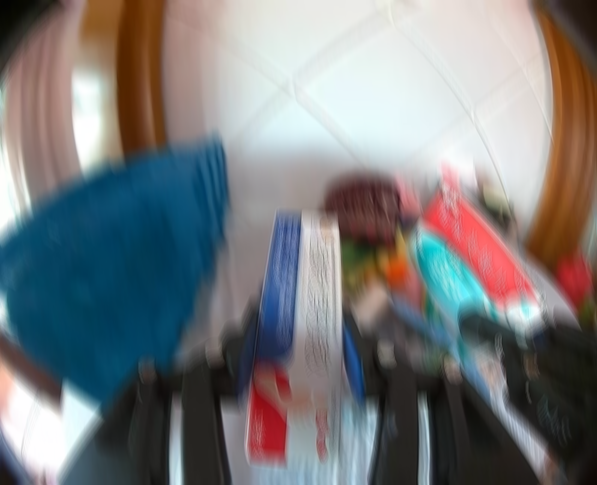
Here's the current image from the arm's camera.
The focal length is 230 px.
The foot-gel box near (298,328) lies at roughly 10 centimeters from the camera.
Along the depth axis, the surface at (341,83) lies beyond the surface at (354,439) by 28 centimeters.
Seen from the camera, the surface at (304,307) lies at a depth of 11 centimeters.
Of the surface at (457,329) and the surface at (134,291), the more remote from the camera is the surface at (134,291).
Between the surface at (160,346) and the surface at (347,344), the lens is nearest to the surface at (347,344).
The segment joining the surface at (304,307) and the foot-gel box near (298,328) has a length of 1 centimeter.
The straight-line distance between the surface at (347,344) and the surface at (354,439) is 27 centimeters.
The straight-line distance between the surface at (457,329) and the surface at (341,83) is 67 centimeters.
